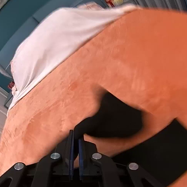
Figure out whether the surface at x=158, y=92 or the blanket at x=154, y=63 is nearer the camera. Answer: surface at x=158, y=92
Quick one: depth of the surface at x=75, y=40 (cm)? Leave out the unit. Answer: 85.1
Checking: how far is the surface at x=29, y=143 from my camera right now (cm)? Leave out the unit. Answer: 47.4
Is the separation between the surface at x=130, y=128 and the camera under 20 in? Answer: yes
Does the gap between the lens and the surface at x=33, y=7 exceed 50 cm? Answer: yes
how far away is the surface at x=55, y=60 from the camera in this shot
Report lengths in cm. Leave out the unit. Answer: 89.2
